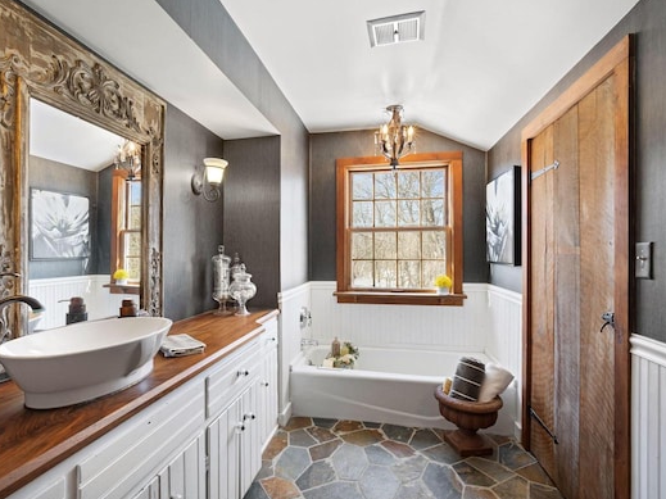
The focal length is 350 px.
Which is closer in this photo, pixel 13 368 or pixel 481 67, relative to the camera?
pixel 13 368

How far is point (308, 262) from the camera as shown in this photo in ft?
12.0

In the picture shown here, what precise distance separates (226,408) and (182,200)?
1304 millimetres

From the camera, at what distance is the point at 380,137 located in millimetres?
3029

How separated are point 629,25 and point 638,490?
185 centimetres

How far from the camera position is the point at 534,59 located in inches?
78.5

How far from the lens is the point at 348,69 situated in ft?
7.83

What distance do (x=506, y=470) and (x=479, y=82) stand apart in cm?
246

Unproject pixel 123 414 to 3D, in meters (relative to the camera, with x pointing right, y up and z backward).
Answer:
(-0.58, -0.46, -0.95)

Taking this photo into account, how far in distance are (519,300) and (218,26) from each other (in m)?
2.58

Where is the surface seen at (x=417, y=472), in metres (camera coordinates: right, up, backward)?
(0.50, -1.35, -2.16)

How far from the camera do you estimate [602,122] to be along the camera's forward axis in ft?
5.45

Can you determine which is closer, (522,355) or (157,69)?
(157,69)

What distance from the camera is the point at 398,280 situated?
11.9 ft

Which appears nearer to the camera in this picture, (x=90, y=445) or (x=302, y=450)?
(x=90, y=445)

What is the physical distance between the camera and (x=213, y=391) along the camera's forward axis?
4.81 ft

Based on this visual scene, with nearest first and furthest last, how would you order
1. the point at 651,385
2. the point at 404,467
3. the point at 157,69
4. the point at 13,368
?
the point at 13,368 → the point at 651,385 → the point at 157,69 → the point at 404,467

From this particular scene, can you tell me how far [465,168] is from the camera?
3.49m

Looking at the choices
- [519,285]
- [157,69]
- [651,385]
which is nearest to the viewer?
[651,385]

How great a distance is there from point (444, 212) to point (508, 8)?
2.05 metres

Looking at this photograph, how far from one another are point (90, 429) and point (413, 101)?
2925 millimetres

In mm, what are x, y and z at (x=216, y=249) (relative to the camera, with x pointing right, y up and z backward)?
(-905, 0, -2664)

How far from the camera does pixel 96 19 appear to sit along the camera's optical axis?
1.29 metres
